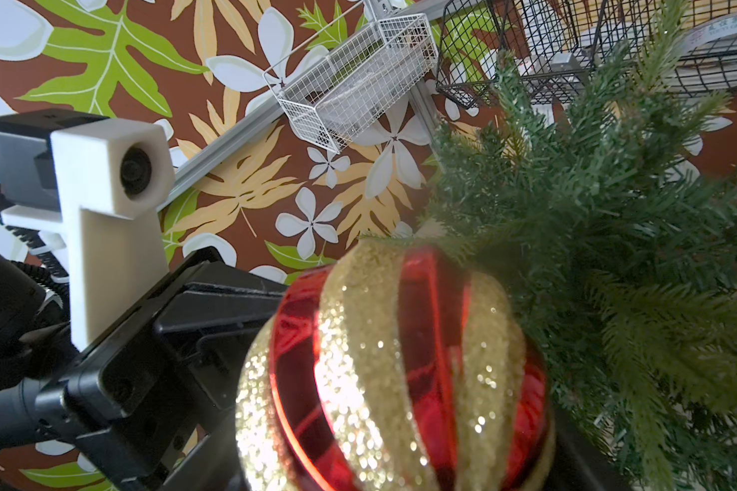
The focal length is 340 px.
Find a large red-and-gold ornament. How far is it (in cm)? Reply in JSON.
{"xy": [393, 411], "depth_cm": 5.7}
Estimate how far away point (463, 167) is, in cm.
21.5
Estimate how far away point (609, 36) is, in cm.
41.7
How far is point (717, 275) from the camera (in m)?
0.166
